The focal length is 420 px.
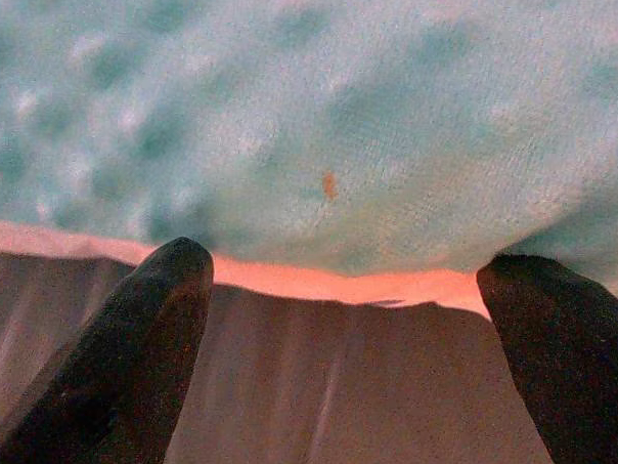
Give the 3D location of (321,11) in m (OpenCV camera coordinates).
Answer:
(0.002, -0.040, 0.074)

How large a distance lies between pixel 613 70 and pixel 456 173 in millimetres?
29

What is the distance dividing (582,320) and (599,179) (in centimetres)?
2.4

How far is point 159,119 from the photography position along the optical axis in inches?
3.44

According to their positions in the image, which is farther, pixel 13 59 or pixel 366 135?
pixel 13 59

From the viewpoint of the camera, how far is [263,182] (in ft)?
0.271

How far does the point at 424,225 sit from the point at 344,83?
3.2 centimetres

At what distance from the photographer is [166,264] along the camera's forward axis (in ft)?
0.278

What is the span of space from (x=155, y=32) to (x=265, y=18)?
25 millimetres

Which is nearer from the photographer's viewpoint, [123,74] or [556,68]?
[556,68]

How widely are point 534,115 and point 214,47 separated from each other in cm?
6.1

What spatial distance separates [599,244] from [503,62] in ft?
0.132

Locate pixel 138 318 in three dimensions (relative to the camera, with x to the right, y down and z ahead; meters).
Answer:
(-0.028, 0.014, 0.067)

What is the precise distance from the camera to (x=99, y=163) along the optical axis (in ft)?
0.322

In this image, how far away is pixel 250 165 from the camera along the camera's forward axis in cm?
8.1

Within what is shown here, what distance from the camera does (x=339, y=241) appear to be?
0.088 m

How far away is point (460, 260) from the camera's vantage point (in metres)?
0.090

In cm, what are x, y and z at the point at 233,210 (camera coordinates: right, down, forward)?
(-1.7, -0.5, 9.1)

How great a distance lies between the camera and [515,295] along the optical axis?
84mm

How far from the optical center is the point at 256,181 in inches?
3.27

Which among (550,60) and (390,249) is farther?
(390,249)
